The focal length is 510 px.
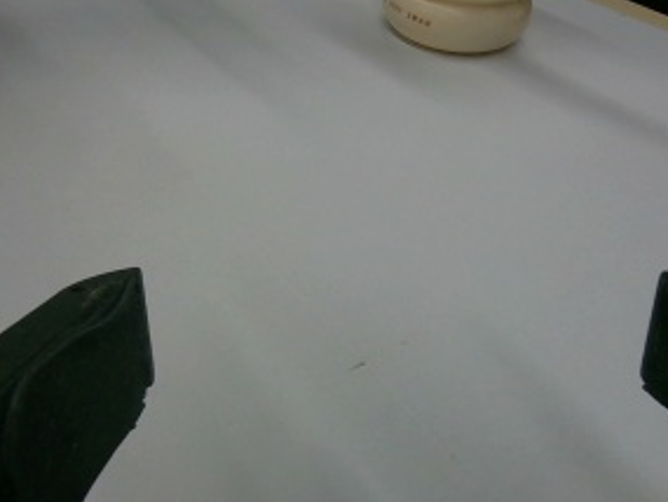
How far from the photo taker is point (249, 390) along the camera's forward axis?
0.544 ft

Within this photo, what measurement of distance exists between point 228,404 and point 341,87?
0.20 meters

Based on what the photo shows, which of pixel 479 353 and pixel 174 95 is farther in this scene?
pixel 174 95

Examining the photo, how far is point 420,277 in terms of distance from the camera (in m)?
0.20

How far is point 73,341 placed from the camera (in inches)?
2.57

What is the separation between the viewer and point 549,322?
18.8 cm

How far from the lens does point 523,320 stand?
0.619 feet

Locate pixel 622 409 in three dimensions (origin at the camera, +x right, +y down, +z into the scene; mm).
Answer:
(96, 53, 164)

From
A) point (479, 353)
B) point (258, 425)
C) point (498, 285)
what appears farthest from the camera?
point (498, 285)

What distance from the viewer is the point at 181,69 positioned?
1.015ft

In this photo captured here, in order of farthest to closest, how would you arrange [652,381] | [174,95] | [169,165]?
[174,95], [169,165], [652,381]

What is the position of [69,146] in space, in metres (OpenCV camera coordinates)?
(-0.129, -0.051, 0.253)

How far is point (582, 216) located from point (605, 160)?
0.174ft

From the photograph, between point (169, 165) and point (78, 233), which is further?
point (169, 165)

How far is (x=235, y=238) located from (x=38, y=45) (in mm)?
218

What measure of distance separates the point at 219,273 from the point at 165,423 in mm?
62

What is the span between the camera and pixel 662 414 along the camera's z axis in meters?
0.16

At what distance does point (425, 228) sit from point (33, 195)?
0.564 feet

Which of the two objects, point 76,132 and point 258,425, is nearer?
point 258,425

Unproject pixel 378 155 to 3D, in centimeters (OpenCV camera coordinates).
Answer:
(2.3, -4.8, 25.7)

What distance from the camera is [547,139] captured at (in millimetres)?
272

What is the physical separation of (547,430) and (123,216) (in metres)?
0.18

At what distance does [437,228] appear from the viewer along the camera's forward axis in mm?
221
